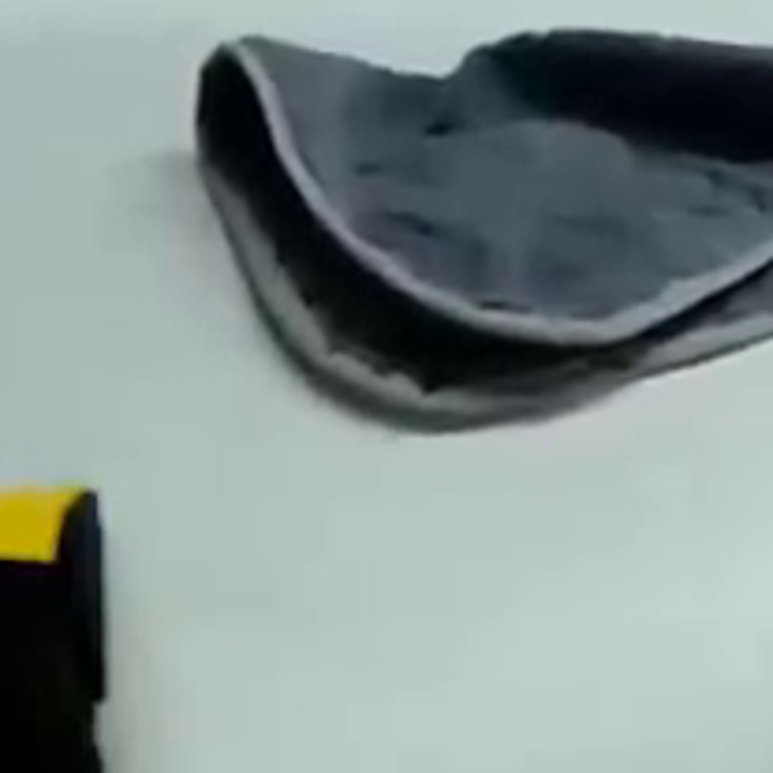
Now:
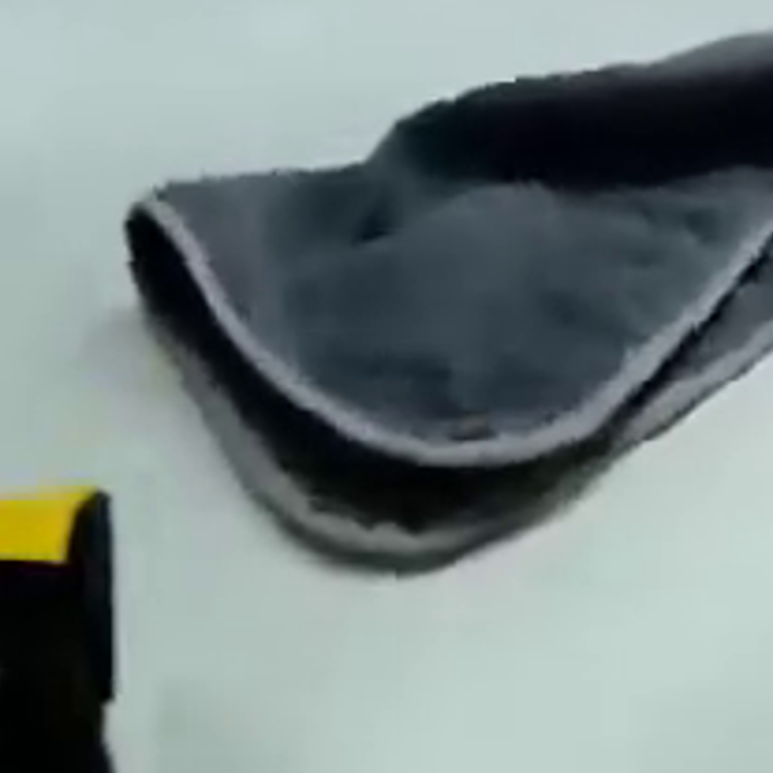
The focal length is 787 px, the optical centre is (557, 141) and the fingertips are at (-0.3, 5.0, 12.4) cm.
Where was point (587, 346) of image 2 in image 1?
[631, 267]
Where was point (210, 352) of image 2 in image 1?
[260, 193]
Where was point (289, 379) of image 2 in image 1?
[337, 221]
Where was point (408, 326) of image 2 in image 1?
[462, 206]
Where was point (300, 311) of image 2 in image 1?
[359, 171]
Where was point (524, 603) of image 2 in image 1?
[530, 480]
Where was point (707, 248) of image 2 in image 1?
[762, 216]
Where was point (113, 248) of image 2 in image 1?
[186, 98]
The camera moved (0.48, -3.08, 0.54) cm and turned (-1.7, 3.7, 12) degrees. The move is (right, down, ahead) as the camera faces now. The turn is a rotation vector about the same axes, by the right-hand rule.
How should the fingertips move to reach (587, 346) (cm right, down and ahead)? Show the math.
In image 1: (631, 267)
Lens distortion: small
Without the rotation = (631, 267) rotated by (1.7, -3.7, -12) degrees = (602, 230)
Disparity in y = 230 - 346 = -116 px
Pixels from centre = 230 - 141 = 89 px
Depth = (focal length * move down - pixels from centre * move ahead) / disparity = (787 * (-3.08) - 89 * 0.54) / (-116) = (-2423.96 - 48.06) / (-116) = -2472.02 / (-116) = 21.3 cm
Right of the camera ≈ 0.8 cm
Down from the camera ≈ 5.7 cm
Offset = (right, down, depth) - fingertips = (0.8, 5.7, 21.3) - (-0.3, 5.0, 12.4) = (1.1, 0.7, 8.9) cm
Would the fingertips close on that exact spot? no
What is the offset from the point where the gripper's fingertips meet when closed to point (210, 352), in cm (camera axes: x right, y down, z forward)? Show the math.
In image 1: (260, 193)
Lens distortion: too large to triangulate
Depth ≈ 19.2 cm
Right of the camera ≈ -9.3 cm
Down from the camera ≈ 5.7 cm
Offset = (right, down, depth) - fingertips = (-9.3, 5.7, 19.2) - (-0.3, 5.0, 12.4) = (-9.0, 0.7, 6.8) cm
Would the fingertips close on that exact spot? no
